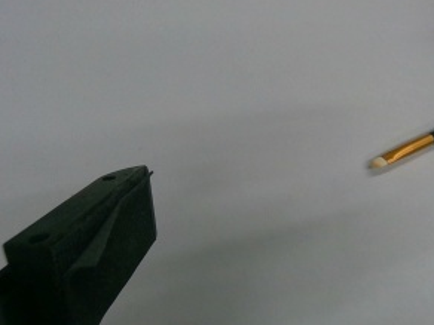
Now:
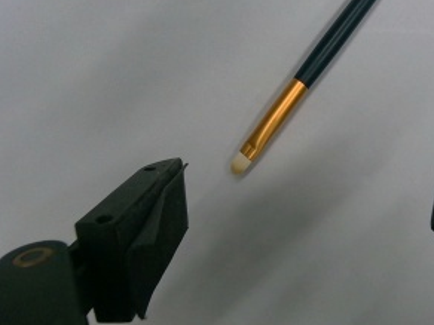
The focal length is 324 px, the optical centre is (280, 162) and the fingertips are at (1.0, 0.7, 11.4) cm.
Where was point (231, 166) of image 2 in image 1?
[369, 163]
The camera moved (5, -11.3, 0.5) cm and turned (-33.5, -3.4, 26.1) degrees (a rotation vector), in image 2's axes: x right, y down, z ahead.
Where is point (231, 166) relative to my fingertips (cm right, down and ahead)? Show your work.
Same point in image 1: (369, 163)
Lens distortion: small
Corrected for the turn = (369, 163) rotated by (33.5, 3.4, -26.1) degrees = (352, -107)
Disparity in y = -107 - 166 = -273 px
Pixels from centre = -107 - 162 = -269 px
Depth = (focal length × move down - pixels from centre × move ahead) / disparity = (324 × (-11.3) - (-269) × 0.5) / (-273) = (-3661.2 - (-134.5)) / (-273) = -3526.7 / (-273) = 12.9 cm
Right of the camera = (x - centre x) × depth / focal length = (231 - 280) × 12.9 / 324 = -2.0 cm
Down from the camera = (y - centre y) × depth / focal length = (166 - 162) × 12.9 / 324 = 0.2 cm
Offset = (right, down, depth) - fingertips = (-2.0, 0.2, 12.9) - (1.0, 0.7, 11.4) = (-3.0, -0.5, 1.5) cm
Between the fingers? no
